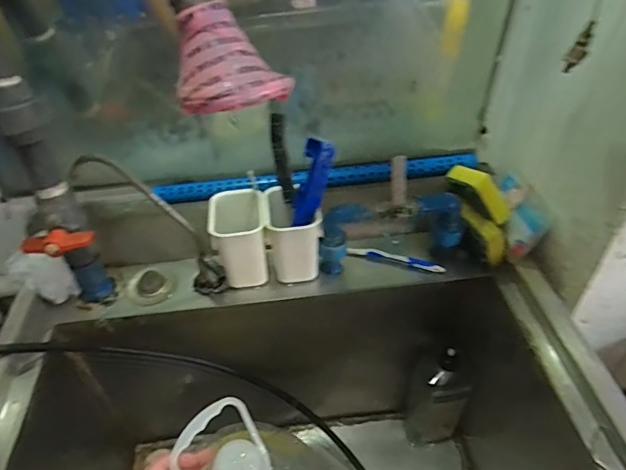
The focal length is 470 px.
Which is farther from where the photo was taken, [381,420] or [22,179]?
[381,420]

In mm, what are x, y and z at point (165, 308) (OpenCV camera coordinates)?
(-210, 104, 660)

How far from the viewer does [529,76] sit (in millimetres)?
638

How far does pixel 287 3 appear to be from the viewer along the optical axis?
1360 mm

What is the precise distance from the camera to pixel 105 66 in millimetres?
685

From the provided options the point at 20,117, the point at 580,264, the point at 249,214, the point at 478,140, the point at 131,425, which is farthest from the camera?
the point at 131,425

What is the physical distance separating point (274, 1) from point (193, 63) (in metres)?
1.212

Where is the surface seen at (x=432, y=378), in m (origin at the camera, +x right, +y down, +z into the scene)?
(0.192, 0.232, 0.770)

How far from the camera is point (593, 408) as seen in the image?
529 millimetres

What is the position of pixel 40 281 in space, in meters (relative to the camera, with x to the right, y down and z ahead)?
(-0.384, 0.065, 0.647)

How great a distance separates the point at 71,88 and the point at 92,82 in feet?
0.286

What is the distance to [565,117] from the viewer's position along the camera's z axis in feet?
1.922

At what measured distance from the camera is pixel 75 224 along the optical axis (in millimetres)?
607

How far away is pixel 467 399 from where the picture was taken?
79.8 cm

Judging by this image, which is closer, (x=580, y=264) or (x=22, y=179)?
(x=580, y=264)

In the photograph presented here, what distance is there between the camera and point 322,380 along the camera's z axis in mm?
896

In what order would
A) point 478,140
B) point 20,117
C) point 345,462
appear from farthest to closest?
point 345,462, point 478,140, point 20,117

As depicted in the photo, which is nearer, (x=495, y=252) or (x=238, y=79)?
(x=238, y=79)

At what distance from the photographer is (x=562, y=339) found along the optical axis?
0.583 meters

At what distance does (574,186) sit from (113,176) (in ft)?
2.084

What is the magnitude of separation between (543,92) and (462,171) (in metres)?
0.138

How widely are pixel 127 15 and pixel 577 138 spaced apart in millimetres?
614

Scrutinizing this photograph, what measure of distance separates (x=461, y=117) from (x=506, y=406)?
0.538 m
